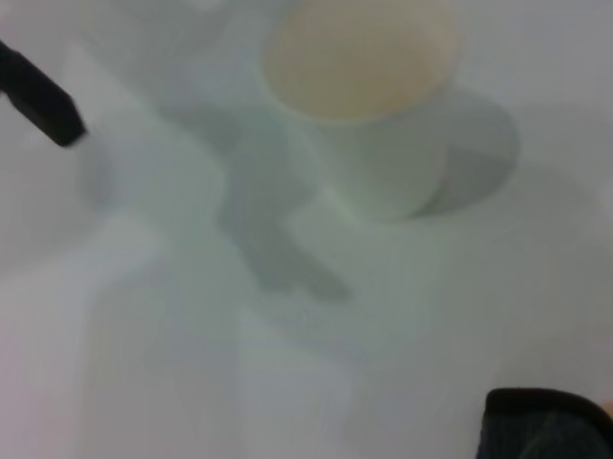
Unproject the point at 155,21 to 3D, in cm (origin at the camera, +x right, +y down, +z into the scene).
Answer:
(-9.3, -12.8, 42.3)

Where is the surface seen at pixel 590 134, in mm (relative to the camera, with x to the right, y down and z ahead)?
(130, -43, 312)

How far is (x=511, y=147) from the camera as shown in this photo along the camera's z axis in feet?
1.046

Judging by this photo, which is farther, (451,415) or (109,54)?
(109,54)

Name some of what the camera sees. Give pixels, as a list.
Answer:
- cup [370, 103]

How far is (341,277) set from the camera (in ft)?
1.005

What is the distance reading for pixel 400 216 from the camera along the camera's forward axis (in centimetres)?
31.4

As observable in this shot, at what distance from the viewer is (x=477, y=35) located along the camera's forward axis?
0.357 m

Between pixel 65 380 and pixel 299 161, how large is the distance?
0.151 m

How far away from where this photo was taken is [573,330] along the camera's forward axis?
27.0 cm

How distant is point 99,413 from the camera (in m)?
0.301

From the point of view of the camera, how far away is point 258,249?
324mm

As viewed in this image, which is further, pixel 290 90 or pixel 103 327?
pixel 103 327

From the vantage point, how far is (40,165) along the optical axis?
385 millimetres

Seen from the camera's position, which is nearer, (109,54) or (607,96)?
(607,96)

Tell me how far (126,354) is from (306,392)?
8.8 cm

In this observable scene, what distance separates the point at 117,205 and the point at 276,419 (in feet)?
0.484

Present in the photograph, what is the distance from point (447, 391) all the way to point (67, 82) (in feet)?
0.950
